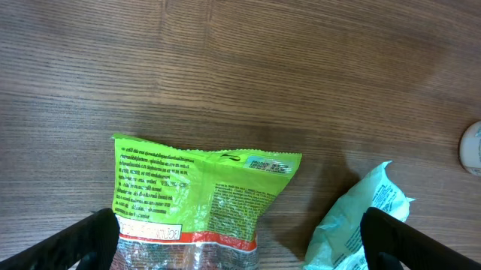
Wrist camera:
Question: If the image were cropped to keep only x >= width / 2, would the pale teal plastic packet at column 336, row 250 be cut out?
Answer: no

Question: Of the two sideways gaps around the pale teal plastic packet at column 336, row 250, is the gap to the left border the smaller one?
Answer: no

